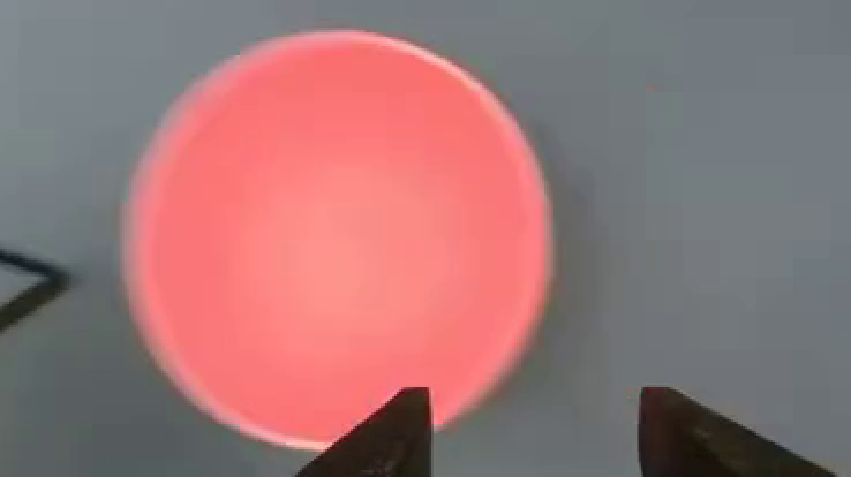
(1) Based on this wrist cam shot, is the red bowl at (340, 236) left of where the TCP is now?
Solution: yes
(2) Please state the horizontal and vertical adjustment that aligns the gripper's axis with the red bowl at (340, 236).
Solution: left 6.3 centimeters / down 2.7 centimeters
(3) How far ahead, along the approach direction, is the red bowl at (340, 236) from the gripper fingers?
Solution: approx. 19.8 centimeters
